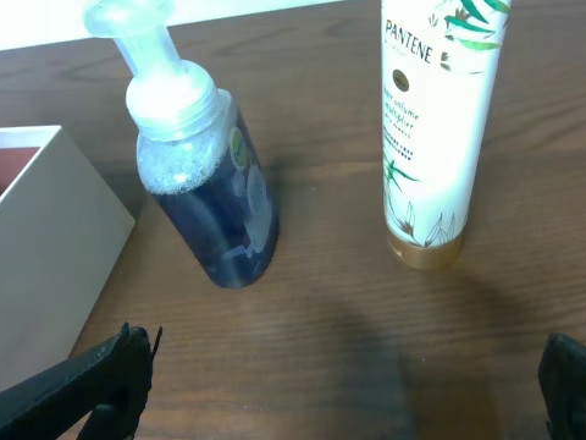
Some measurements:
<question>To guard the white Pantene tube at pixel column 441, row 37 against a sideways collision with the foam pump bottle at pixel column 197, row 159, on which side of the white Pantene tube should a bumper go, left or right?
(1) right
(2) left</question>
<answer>(2) left</answer>
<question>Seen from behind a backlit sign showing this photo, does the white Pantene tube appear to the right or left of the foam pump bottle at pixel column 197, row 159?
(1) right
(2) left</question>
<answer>(2) left</answer>
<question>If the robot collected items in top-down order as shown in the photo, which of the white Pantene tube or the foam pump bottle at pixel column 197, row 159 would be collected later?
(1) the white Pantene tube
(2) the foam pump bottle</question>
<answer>(2) the foam pump bottle</answer>
